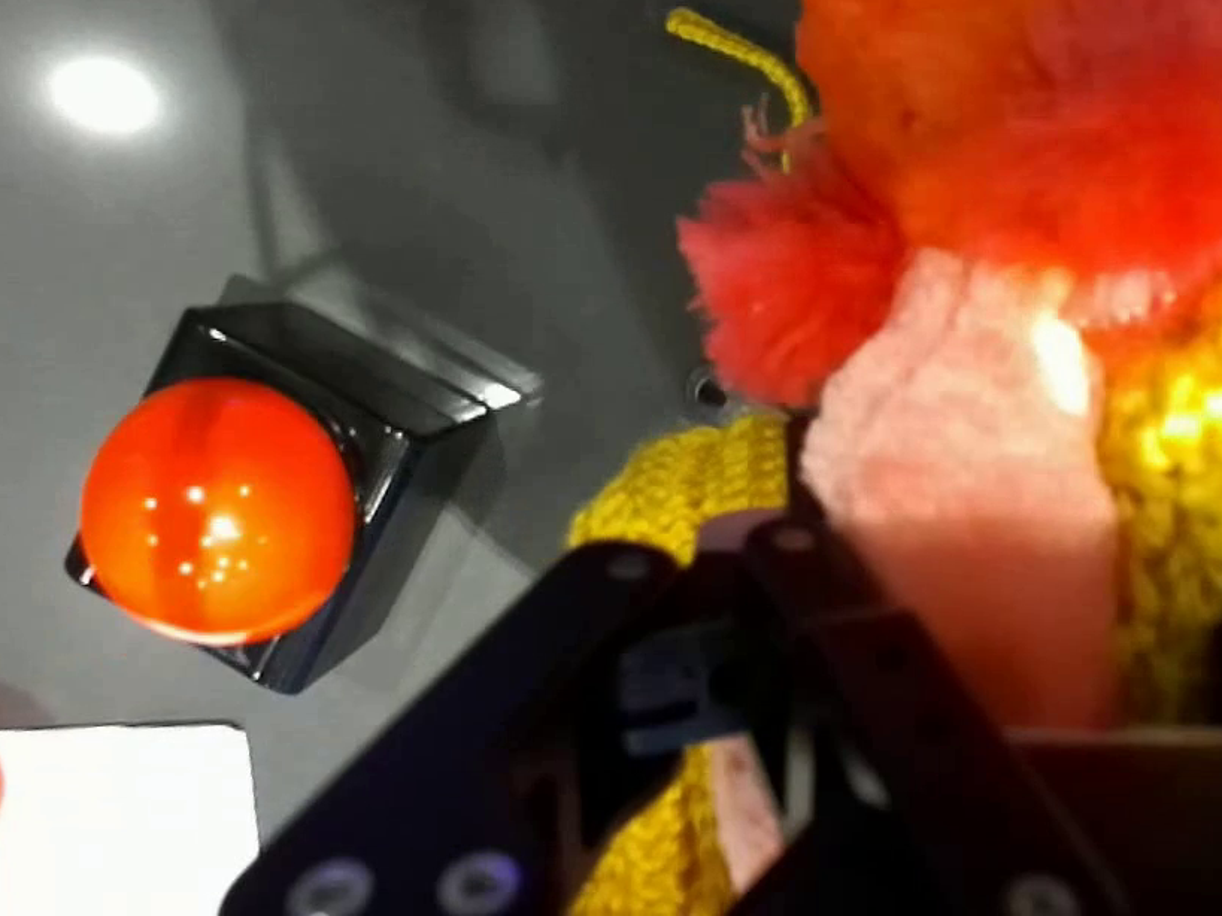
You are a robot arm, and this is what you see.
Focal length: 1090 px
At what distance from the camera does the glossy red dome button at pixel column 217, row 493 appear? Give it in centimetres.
33.5 centimetres
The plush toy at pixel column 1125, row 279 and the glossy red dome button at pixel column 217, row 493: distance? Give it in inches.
11.9 inches
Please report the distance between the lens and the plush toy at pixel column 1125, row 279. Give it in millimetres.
125 millimetres
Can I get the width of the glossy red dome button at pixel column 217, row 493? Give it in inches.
3.2 inches
